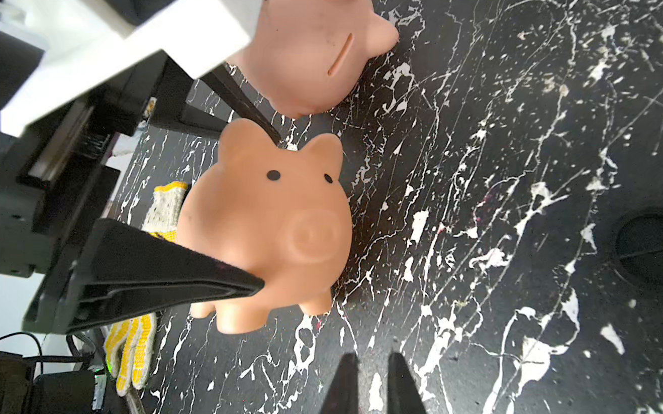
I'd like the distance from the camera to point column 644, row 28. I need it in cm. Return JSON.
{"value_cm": 15.0}
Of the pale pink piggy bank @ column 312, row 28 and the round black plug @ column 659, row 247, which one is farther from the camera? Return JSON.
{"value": "pale pink piggy bank"}
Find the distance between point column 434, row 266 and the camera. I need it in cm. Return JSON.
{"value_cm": 20.6}
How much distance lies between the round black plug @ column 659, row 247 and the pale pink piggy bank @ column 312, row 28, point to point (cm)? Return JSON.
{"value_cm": 22.2}
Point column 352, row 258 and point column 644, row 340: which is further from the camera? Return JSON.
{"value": "point column 352, row 258"}
